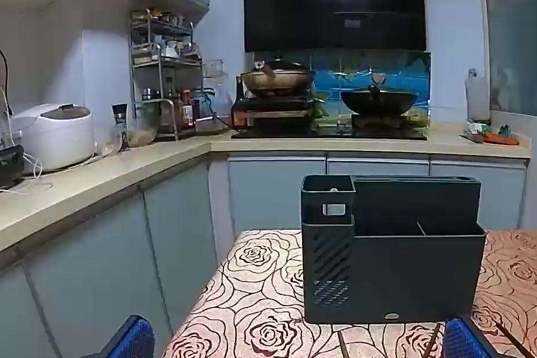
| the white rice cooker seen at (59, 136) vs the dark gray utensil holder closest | dark gray utensil holder |
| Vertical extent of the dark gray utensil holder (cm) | 16 |
